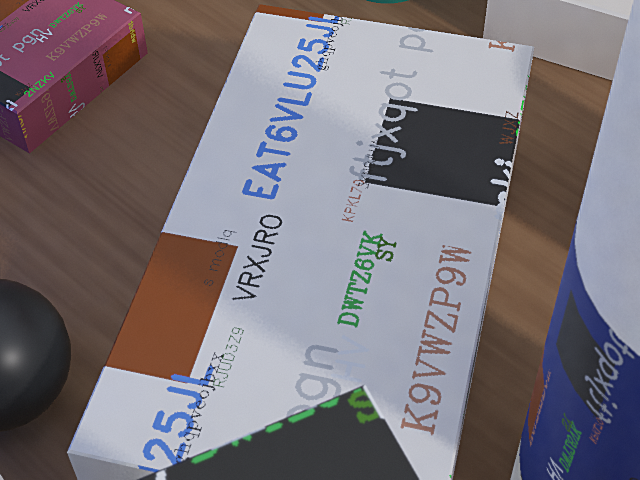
Please give distance of pixel (357, 99) from pixel (363, 318). (in millimeters) Return JSON.
Answer: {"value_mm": 105}
Out of pixel (372, 11) and pixel (294, 397), which one is the farther away? Return JSON.
Answer: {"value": "pixel (372, 11)"}
How distant is pixel (39, 358) from pixel (457, 275), in millimeters? Return JSON.
Answer: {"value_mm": 151}
Judging from the image, how far is pixel (372, 11) from pixel (286, 383), in millimeters? Return JSON.
Answer: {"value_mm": 270}
Find the depth of pixel (357, 99). (in millimeters) Return JSON.
Answer: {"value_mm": 455}
Estimate depth: pixel (39, 358). (in millimeters) Return JSON.
Answer: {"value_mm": 407}
Camera distance of pixel (363, 318), in millimeters? Return JSON.
Answer: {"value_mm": 390}
